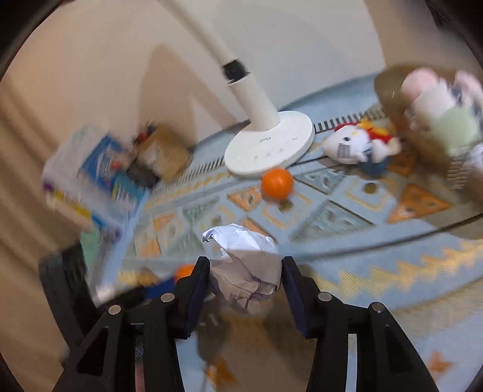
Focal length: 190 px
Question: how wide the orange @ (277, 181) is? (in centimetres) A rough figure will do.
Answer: 4

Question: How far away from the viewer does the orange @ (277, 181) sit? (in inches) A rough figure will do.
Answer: 8

